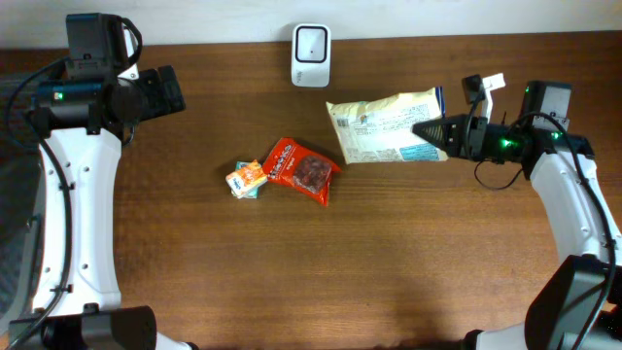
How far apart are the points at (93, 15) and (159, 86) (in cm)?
15.0
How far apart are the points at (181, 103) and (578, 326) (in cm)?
56.3
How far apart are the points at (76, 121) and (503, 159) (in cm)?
58.2
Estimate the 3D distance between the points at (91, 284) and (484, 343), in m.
0.546
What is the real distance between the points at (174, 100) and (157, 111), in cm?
3.2
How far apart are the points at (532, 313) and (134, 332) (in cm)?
42.6
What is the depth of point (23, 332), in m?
0.389
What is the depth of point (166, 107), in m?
0.631
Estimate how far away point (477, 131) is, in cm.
69.0
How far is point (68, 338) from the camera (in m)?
0.445
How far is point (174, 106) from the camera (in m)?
0.652
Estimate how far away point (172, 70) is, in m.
0.649
